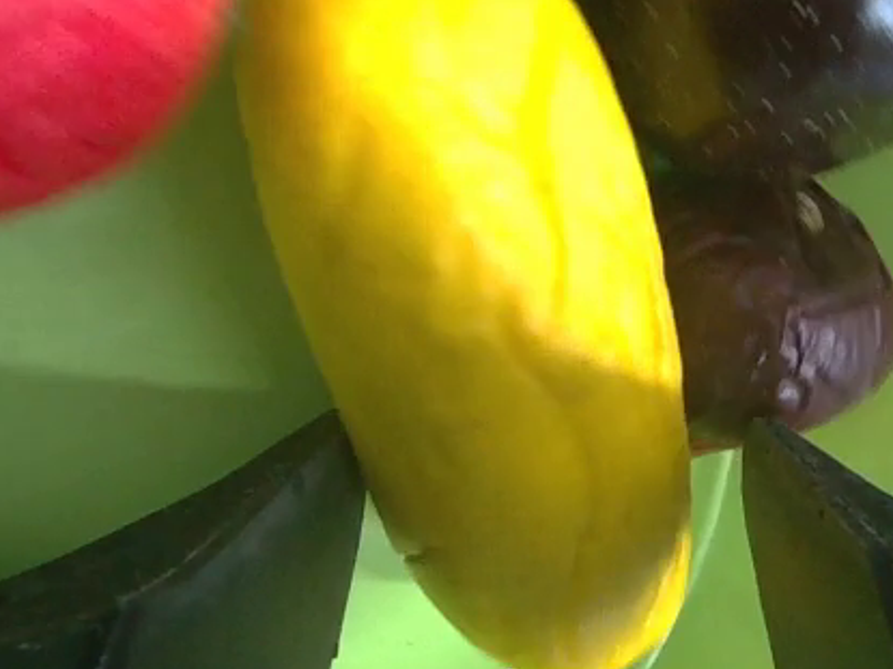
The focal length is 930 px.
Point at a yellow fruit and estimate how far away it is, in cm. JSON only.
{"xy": [478, 254], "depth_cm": 9.7}
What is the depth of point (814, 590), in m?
0.109
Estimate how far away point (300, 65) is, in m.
0.090
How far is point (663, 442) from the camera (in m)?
0.118
